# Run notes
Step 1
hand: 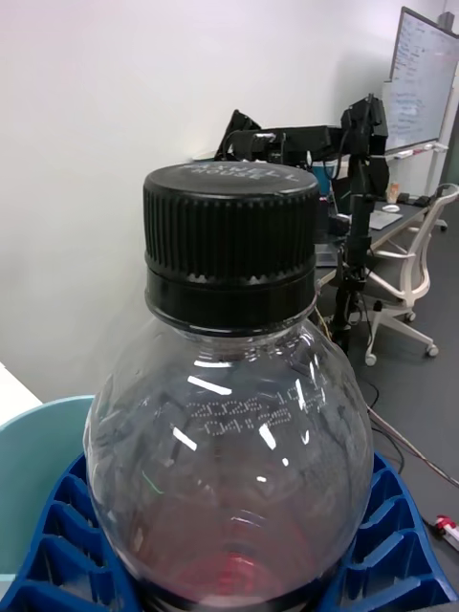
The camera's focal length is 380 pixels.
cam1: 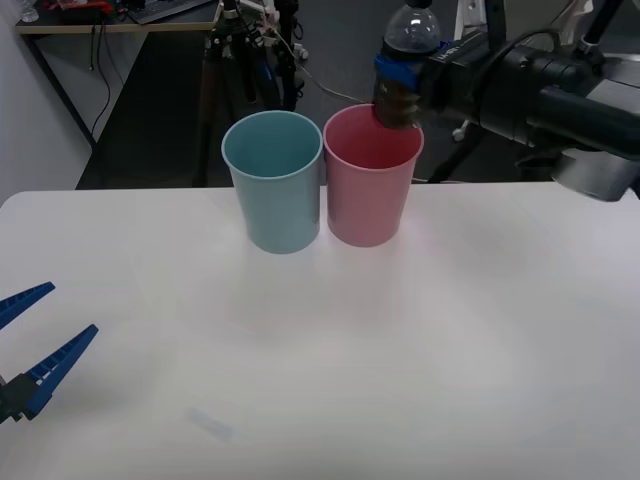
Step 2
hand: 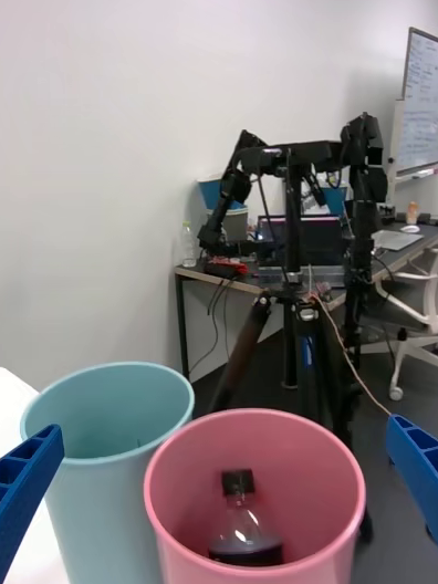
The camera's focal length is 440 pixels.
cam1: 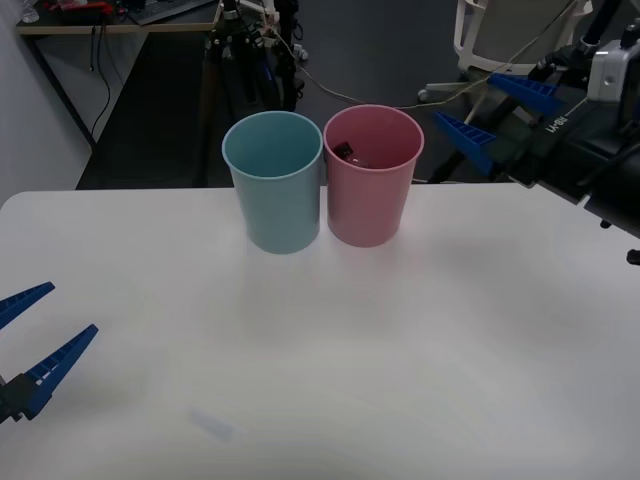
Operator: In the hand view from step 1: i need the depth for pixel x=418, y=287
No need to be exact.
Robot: 2.1 metres.
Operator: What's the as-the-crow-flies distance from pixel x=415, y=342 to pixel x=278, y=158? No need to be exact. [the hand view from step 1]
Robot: 2.0 metres.
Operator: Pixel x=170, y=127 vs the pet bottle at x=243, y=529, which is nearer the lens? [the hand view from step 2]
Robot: The pet bottle at x=243, y=529.
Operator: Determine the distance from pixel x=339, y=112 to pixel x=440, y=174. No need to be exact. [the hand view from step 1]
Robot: 3.3 metres.
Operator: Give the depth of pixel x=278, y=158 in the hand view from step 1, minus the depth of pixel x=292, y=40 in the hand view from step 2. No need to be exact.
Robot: -1.7 metres.
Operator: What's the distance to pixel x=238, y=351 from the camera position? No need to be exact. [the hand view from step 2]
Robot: 1.0 metres.
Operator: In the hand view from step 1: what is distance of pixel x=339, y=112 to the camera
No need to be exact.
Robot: 2.7 metres.
